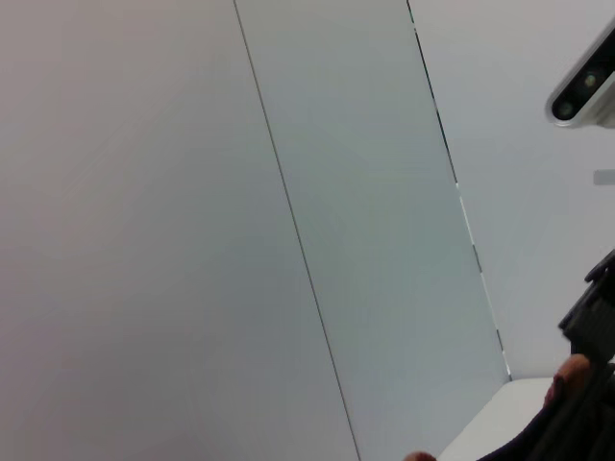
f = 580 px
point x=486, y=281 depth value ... 89.9 centimetres
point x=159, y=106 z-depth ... 49.0 centimetres
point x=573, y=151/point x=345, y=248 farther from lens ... point x=573, y=151
